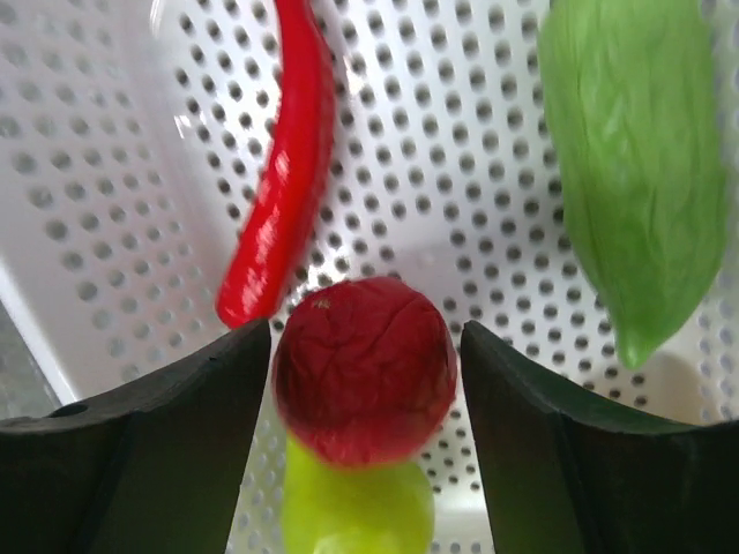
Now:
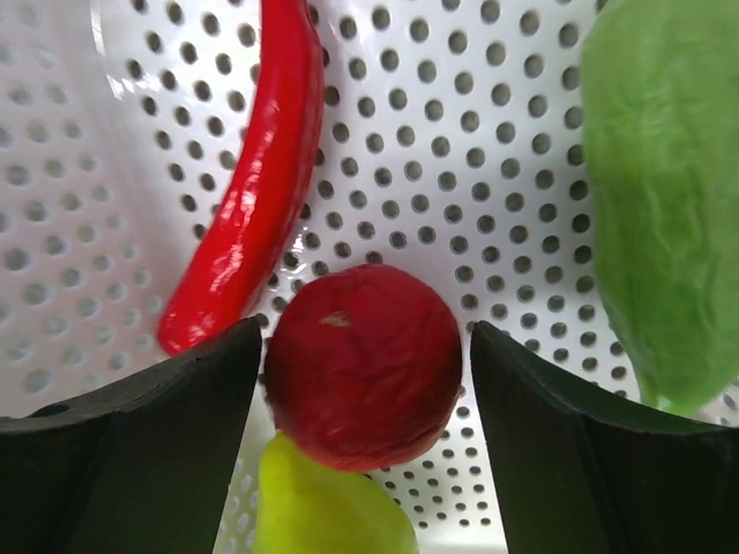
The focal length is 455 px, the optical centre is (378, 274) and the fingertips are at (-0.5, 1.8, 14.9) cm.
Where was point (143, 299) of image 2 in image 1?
[196, 290]
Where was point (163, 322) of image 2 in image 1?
[212, 306]
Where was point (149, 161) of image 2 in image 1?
[196, 161]
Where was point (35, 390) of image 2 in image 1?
[115, 355]
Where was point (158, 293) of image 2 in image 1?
[207, 286]
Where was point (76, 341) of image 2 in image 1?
[144, 318]
